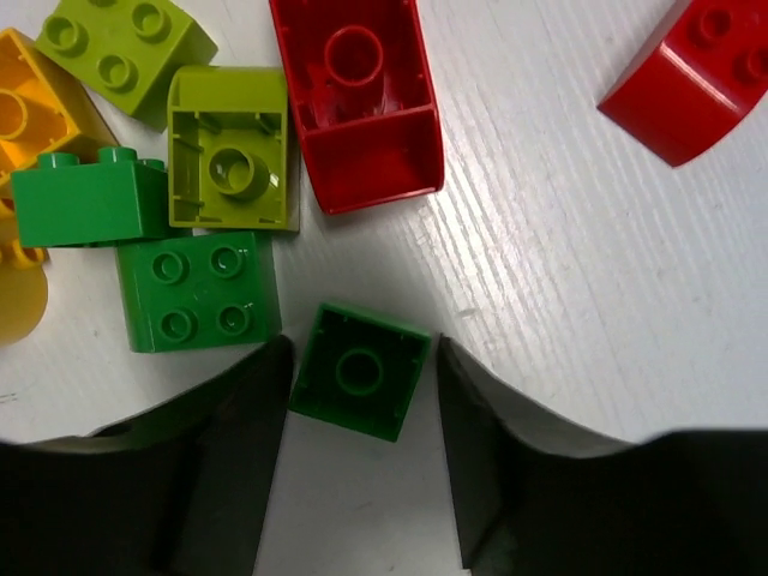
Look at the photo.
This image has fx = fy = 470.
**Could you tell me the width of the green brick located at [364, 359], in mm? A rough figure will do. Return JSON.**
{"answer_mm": 33}

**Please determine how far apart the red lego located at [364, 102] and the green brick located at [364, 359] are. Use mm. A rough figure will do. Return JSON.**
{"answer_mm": 71}

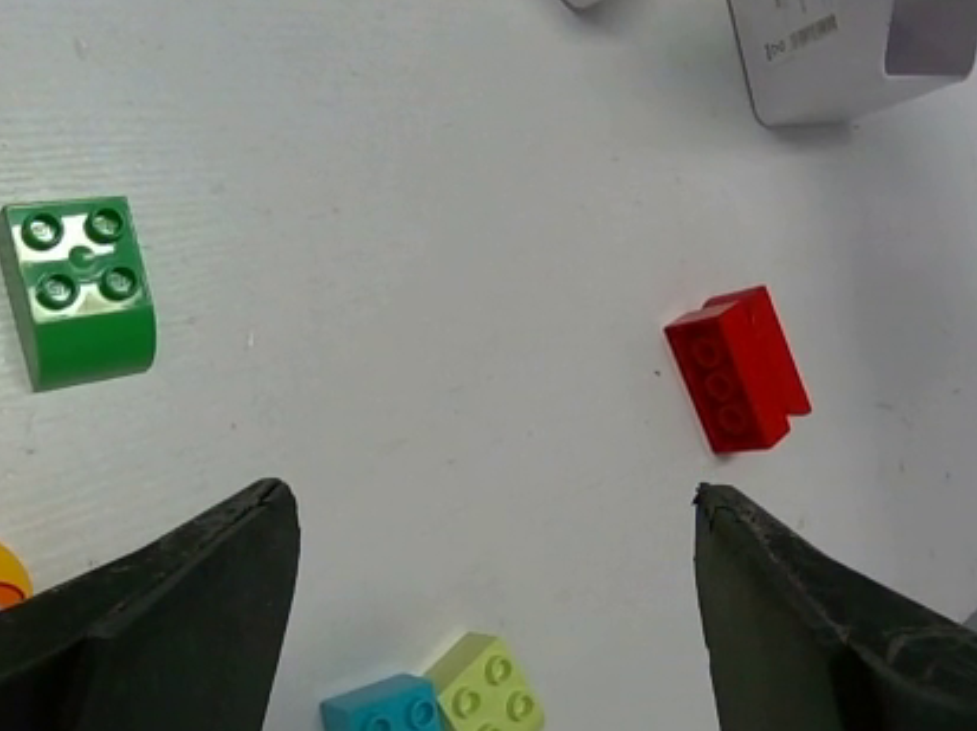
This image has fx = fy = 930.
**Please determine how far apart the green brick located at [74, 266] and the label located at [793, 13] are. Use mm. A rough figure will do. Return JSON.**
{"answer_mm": 351}

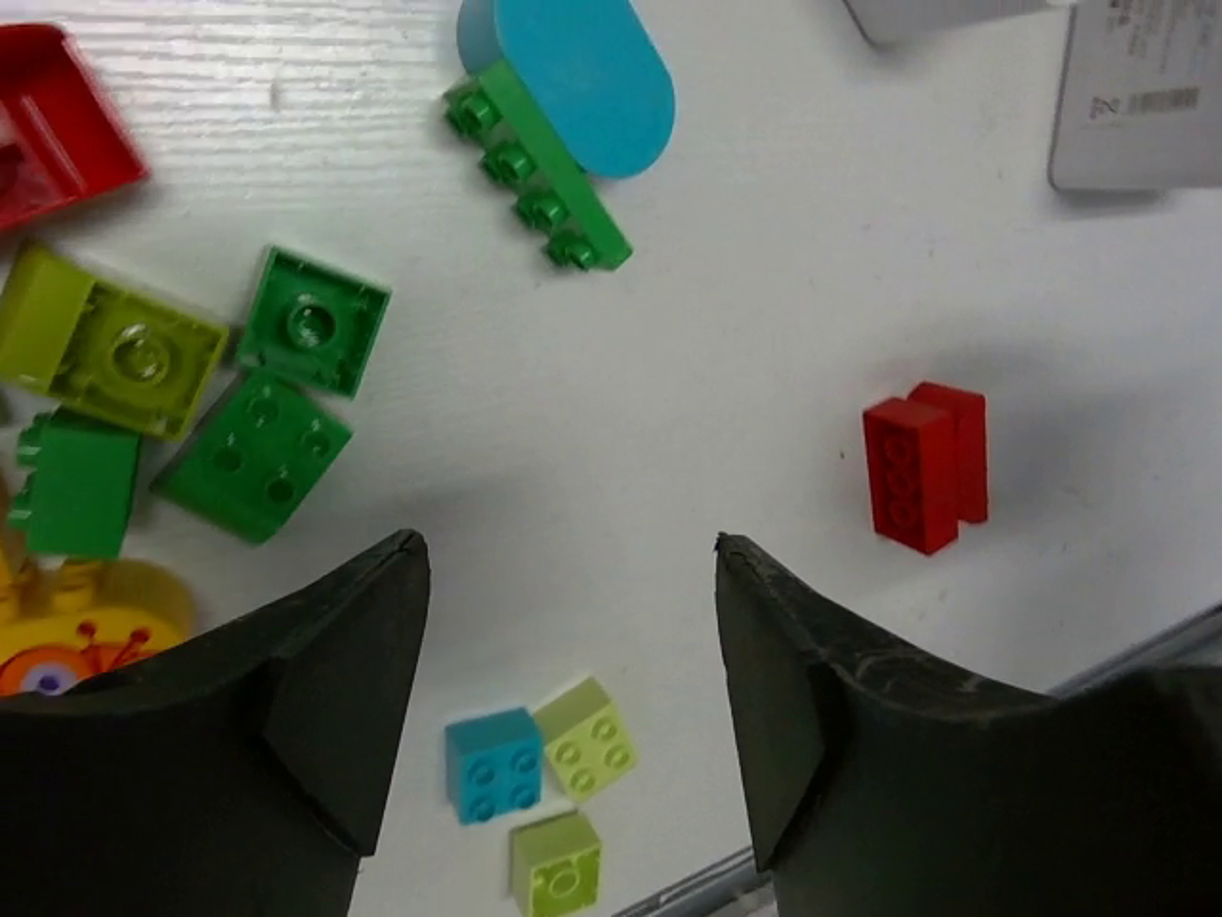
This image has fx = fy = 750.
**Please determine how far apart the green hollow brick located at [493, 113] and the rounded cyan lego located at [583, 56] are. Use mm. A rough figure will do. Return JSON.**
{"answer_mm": 29}

